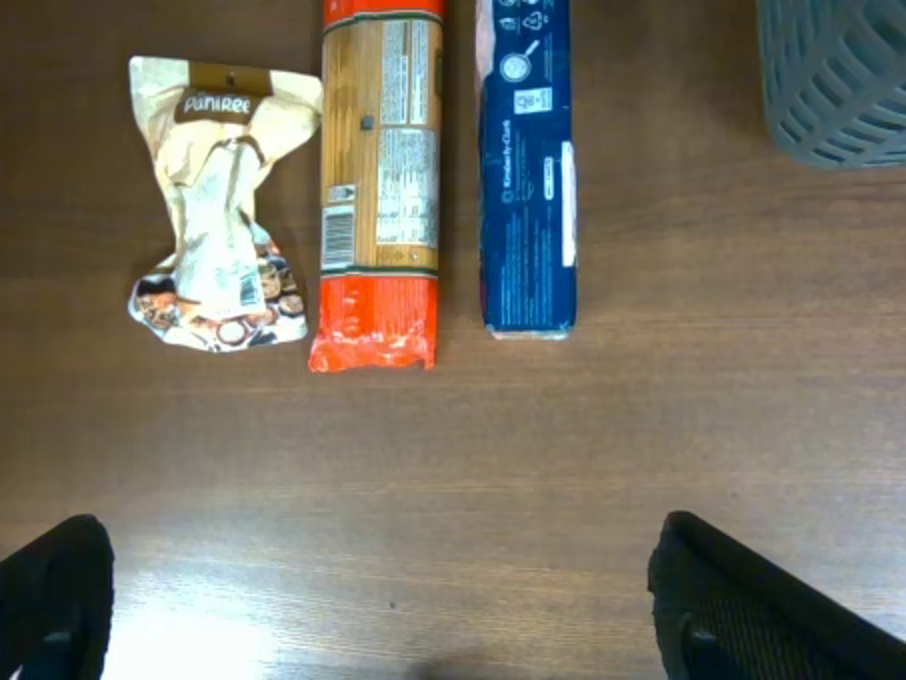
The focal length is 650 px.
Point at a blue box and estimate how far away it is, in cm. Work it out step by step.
Location: (523, 3)
Edges: (481, 150), (573, 149)
Size in pixels = √((573 - 481)² + (150 - 149)²) = 92 px
Real size ≈ 5.4 cm
Depth = focal length × real size / size in pixels = 650 × 5.4 / 92 = 38.2 cm
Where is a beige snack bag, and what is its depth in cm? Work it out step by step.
Location: (227, 117)
Edges: (226, 67), (226, 351)
Size in pixels = 351 - 67 = 284 px
Real size ≈ 21.5 cm
Depth = focal length × real size / size in pixels = 650 × 21.5 / 284 = 49.2 cm
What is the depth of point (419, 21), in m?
0.449
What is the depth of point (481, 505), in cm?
44.4
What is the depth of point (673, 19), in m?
0.439
